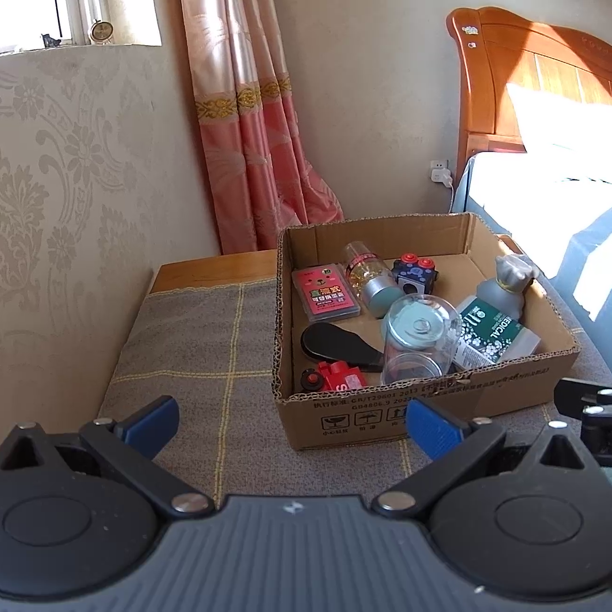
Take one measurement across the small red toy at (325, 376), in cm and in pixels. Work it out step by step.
Actual span: about 5.1 cm
Edges: (301, 377), (362, 375)
Span in pixels = sqrt((362 - 301)^2 + (377 - 375)^2) = 61 px
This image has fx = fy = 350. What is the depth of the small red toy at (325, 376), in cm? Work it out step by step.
Depth = focal length * actual span / span in pixels = 350 * 5.1 / 61 = 29.3 cm
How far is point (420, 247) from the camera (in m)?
0.435
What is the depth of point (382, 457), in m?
0.268
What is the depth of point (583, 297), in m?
0.634
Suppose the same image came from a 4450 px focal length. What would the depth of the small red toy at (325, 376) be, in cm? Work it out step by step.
Depth = focal length * actual span / span in pixels = 4450 * 5.1 / 61 = 372.0 cm
